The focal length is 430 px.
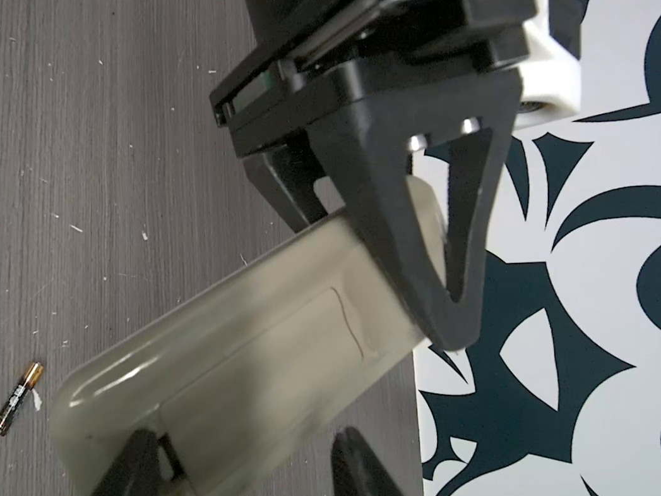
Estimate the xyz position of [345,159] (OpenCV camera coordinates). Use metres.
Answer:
(0.003, -0.022, 0.111)

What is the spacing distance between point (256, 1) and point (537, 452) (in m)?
0.661

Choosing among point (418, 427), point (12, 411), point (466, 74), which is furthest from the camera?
point (418, 427)

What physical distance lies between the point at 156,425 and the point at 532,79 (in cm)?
17.1

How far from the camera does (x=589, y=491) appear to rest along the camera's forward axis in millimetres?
605

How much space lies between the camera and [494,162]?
13.7 cm

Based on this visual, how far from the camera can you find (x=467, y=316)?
14.3 cm

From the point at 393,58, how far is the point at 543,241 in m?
0.582

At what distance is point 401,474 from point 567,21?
585mm

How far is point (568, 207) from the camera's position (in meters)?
0.611

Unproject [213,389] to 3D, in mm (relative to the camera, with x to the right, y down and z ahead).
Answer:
(-29, 32, 103)

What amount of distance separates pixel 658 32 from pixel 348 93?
0.622 metres

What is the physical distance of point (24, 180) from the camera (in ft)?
0.862

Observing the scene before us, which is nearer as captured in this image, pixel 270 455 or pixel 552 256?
pixel 270 455

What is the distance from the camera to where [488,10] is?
9.8cm

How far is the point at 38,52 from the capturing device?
0.272 meters

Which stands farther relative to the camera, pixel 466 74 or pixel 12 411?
pixel 12 411

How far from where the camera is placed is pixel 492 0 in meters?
0.099

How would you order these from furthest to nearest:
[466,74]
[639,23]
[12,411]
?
[639,23] → [12,411] → [466,74]

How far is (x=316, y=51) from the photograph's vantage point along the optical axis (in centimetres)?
11.2

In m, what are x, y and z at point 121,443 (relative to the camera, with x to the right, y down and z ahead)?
(-0.047, 0.041, 0.092)

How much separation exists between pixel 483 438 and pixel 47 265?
2.011 feet
